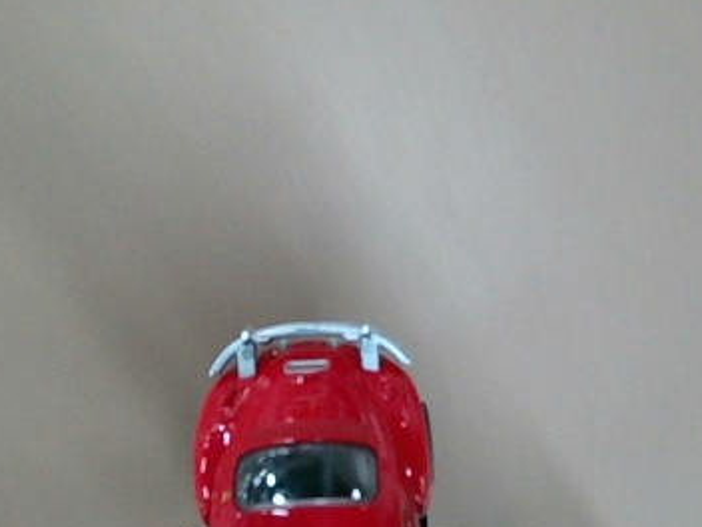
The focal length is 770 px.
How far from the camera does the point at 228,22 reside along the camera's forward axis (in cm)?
30.7

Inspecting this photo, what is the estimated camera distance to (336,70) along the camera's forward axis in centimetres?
30.8

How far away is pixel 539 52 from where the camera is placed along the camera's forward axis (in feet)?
1.010

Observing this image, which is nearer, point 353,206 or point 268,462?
point 268,462

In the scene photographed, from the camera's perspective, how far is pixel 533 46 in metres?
0.308

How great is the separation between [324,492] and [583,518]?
0.225 m

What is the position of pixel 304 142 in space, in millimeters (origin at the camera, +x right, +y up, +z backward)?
(-18, 48, -310)

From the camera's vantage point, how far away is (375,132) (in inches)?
12.21

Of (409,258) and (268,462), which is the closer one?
(268,462)

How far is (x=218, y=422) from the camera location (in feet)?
0.511

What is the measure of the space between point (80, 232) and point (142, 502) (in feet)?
0.376

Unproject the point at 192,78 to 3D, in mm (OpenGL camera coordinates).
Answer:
(-62, 72, -308)

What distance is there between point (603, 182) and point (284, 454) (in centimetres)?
21.8

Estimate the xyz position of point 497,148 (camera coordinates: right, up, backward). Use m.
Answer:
(0.059, 0.046, -0.311)

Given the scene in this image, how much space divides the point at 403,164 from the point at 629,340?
11.9cm

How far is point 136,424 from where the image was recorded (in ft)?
1.048

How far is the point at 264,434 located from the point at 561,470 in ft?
0.701

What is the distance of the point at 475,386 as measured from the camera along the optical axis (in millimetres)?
318

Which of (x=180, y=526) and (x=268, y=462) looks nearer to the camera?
(x=268, y=462)

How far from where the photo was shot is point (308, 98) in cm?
30.9

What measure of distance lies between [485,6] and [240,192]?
12.1 cm
